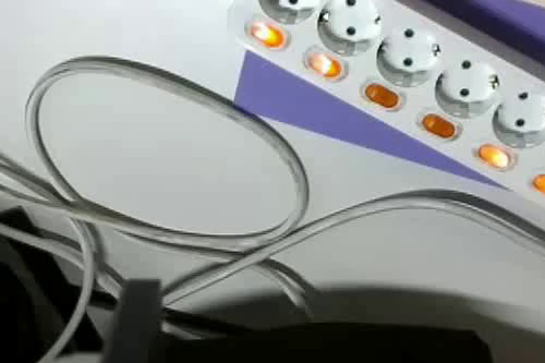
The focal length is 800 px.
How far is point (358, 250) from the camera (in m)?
0.627
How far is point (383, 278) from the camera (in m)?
0.637
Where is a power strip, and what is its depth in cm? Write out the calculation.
Pixel: (326, 20)
Edges: (432, 147), (492, 38)
Size in the image = √((492 − 432)² + (147 − 38)²) = 124 px
True size ≈ 7.7 cm
Distance from the camera = focal length × true size / size in the image = 800 × 7.7 / 124 = 49.7 cm
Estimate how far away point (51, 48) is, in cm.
58.2
